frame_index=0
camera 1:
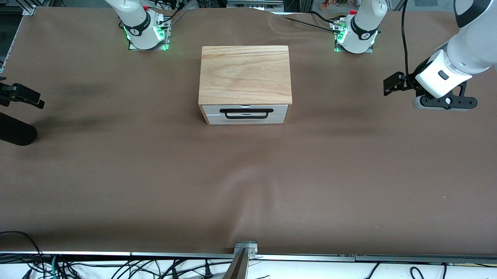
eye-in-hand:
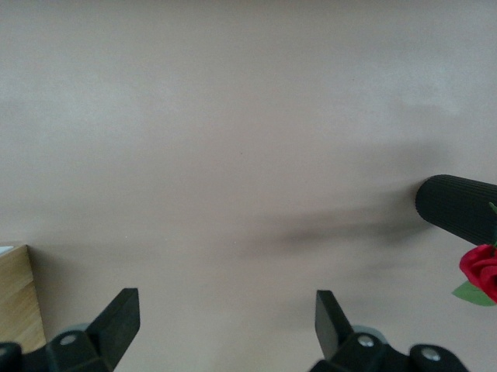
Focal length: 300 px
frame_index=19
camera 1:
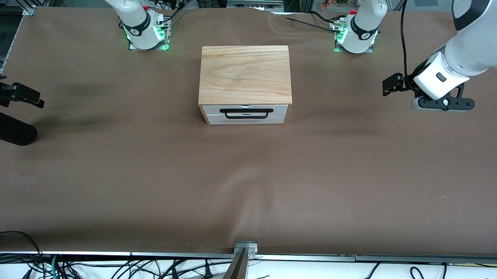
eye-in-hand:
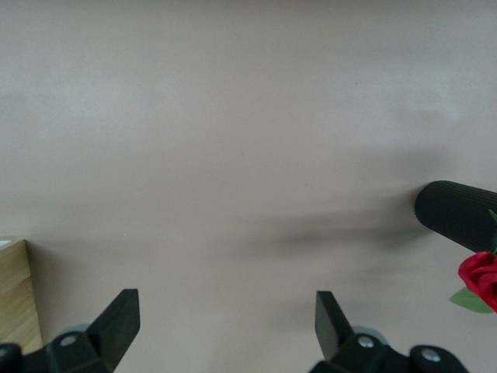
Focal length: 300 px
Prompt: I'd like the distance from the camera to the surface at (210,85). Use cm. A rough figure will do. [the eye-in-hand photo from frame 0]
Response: Maybe 53 centimetres.

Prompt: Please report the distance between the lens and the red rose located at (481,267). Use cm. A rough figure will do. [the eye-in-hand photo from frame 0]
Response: About 26 centimetres from the camera.

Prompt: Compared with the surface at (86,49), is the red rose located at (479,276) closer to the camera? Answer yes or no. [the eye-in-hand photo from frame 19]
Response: yes

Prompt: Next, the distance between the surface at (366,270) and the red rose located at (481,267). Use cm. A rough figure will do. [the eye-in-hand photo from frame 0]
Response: Approximately 35 centimetres.

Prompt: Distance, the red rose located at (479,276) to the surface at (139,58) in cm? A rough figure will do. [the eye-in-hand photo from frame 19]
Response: 56 centimetres

